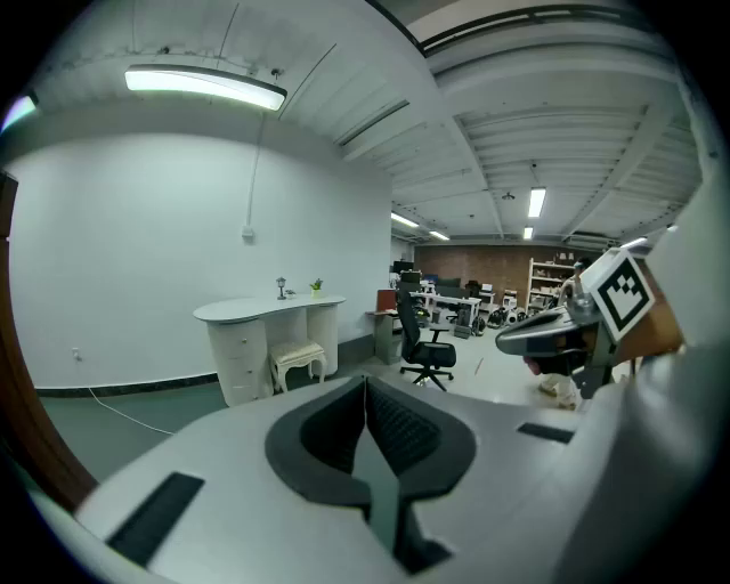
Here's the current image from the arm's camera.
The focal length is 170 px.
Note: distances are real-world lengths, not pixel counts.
| the spot at (368,217) distance from the spot at (500,161) | 2.06 m |
| sensor-to-spot at (500,161) distance | 1.66 m |
| the spot at (504,324) or the spot at (368,321) in front | the spot at (368,321) |
| distance from the spot at (391,175) to the spot at (368,321) | 2.47 m |
| far object the spot at (391,175) vs the spot at (476,371) | the spot at (391,175) |
| the spot at (384,237) z-depth | 2.62 m |
| depth at the spot at (368,217) | 2.33 m |
